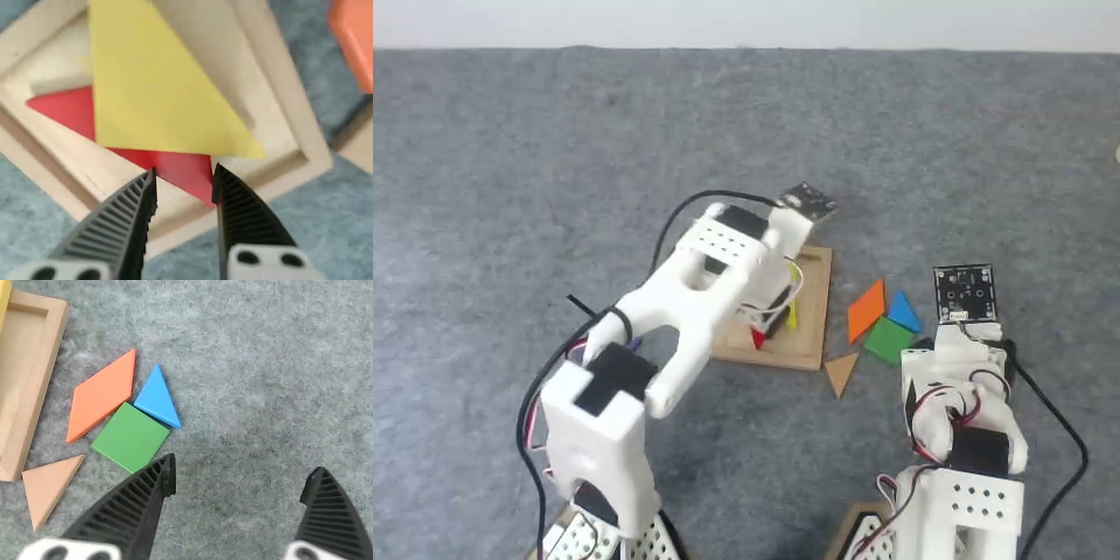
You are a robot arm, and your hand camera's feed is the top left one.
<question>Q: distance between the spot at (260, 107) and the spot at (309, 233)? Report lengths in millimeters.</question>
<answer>88</answer>
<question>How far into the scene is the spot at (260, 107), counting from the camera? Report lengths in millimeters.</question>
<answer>112</answer>
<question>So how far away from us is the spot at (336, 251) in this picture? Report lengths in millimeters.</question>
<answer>160</answer>
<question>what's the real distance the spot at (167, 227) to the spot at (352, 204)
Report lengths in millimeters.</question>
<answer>101</answer>
